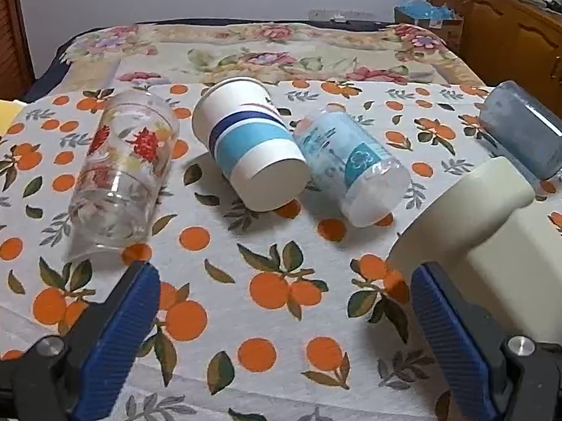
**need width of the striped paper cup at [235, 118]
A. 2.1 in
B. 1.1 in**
A

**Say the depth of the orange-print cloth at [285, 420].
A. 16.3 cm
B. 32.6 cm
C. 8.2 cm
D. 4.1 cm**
A

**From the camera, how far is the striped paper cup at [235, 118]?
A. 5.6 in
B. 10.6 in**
B

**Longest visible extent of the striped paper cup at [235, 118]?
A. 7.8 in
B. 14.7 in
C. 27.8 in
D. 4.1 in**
D

